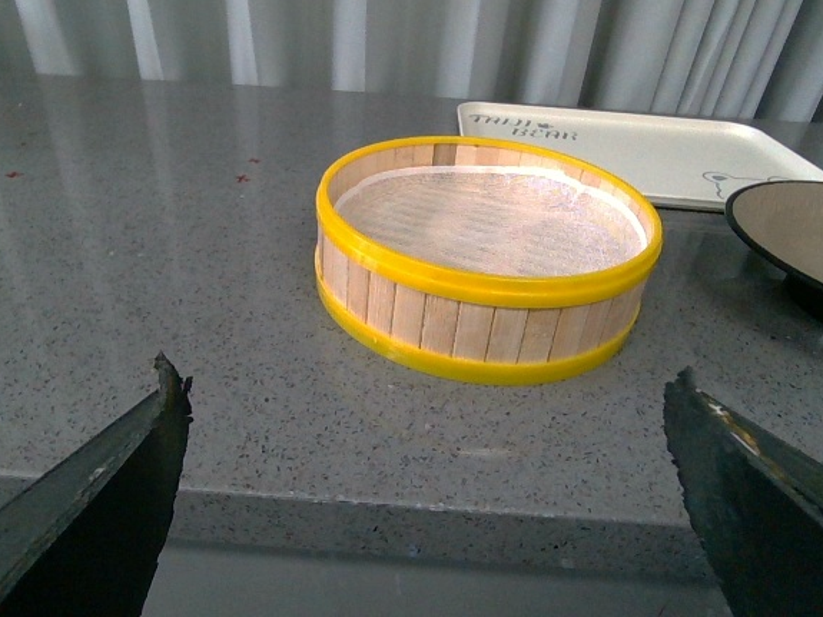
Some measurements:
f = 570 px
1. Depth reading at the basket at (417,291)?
294 mm.
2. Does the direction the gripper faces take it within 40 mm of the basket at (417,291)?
Nope.
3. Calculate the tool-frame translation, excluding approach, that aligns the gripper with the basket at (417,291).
Right: 16 mm, down: 82 mm.
